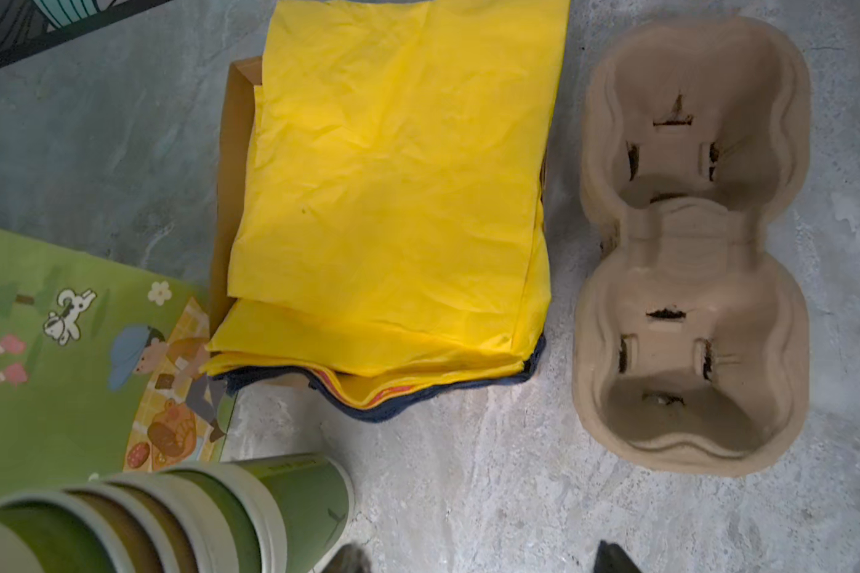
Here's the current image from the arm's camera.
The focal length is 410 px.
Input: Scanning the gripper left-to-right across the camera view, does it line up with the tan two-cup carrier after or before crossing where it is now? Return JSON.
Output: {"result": "after"}
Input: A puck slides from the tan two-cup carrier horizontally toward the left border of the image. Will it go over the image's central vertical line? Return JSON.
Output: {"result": "yes"}
